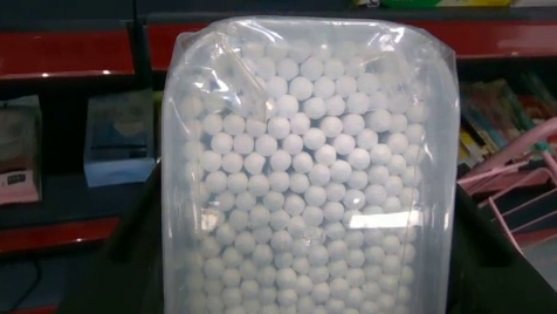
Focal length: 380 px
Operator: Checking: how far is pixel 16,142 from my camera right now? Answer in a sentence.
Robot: The distance between the lens and pixel 16,142 is 0.661 m.
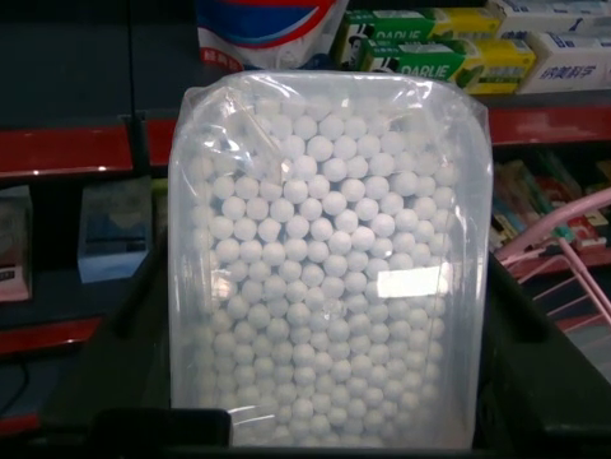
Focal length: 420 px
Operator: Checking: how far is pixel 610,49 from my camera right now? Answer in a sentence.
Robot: The distance between the lens and pixel 610,49 is 0.471 m.
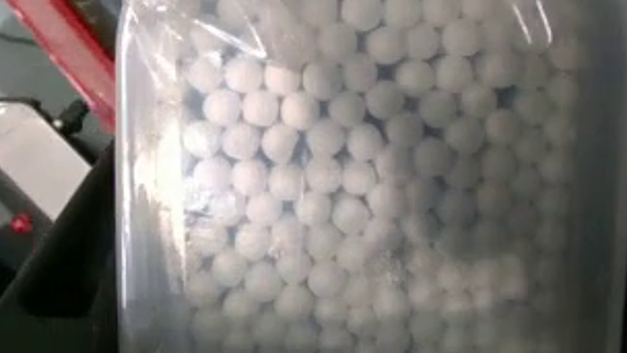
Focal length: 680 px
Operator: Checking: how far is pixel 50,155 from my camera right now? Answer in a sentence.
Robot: The distance between the lens and pixel 50,155 is 0.919 m.
